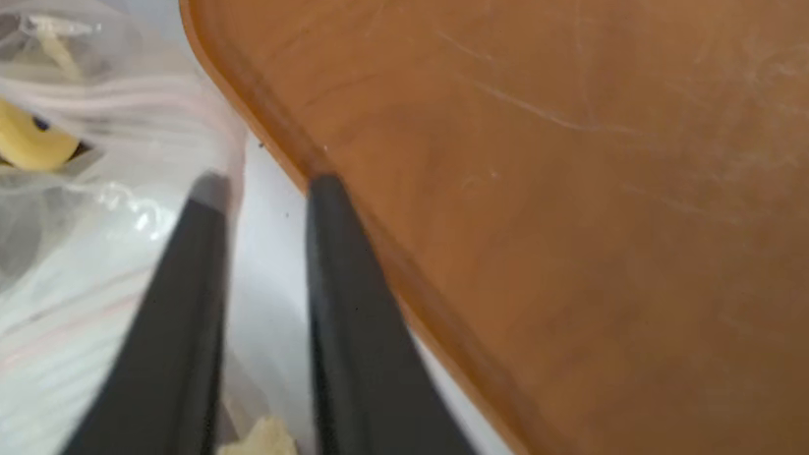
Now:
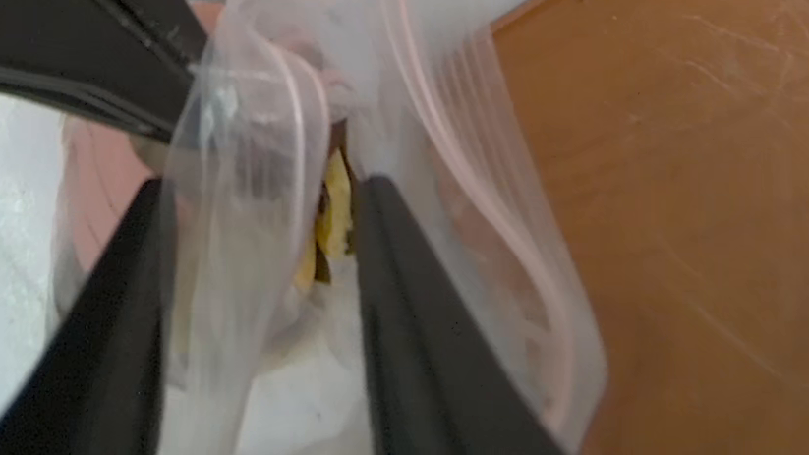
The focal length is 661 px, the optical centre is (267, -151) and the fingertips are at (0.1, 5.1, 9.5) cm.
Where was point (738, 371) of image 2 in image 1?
[538, 136]
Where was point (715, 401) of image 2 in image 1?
[515, 171]
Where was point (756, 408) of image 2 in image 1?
[558, 165]
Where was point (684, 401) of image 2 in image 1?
[483, 180]
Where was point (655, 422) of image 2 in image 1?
[456, 209]
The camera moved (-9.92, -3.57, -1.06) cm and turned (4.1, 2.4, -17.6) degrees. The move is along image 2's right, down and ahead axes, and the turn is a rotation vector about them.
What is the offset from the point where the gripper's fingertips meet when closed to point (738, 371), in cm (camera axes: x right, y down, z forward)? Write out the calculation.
Match in image 1: (538, 136)
Lens distortion: small
With the camera's turn undone = (538, 136) rotated by (-4.1, -2.4, 17.6) degrees = (408, 256)
Shift in x = 408 - 738 = -330 px
Pixels from centre = 408 - 267 = 141 px
Depth = (focal length * move right - pixels from centre * move ahead) / shift = (661 * (-9.92) - 141 * (-1.06)) / (-330) = (-6557.12 - (-149.46)) / (-330) = -6407.66 / (-330) = 19.4 cm
Right of the camera: about 13.9 cm
Down from the camera: about 14.4 cm
From the fingertips = (right, down, depth) - fingertips = (13.9, 14.4, 19.4) - (0.1, 5.1, 9.5) = (13.8, 9.3, 9.9) cm
Would the fingertips close on that exact spot? no
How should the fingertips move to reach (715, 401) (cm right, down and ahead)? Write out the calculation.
Match in image 1: (515, 171)
Lens distortion: small
With the camera's turn undone = (515, 171) rotated by (-4.1, -2.4, 17.6) degrees = (375, 286)
Shift in x = 375 - 715 = -340 px
Pixels from centre = 375 - 267 = 108 px
Depth = (focal length * move right - pixels from centre * move ahead) / shift = (661 * (-9.92) - 108 * (-1.06)) / (-340) = (-6557.12 - (-114.48)) / (-340) = -6442.64 / (-340) = 18.9 cm
Right of the camera: about 12.8 cm
Down from the camera: about 14.7 cm
From the fingertips = (right, down, depth) - fingertips = (12.8, 14.7, 18.9) - (0.1, 5.1, 9.5) = (12.7, 9.6, 9.4) cm
Would the fingertips close on that exact spot? no
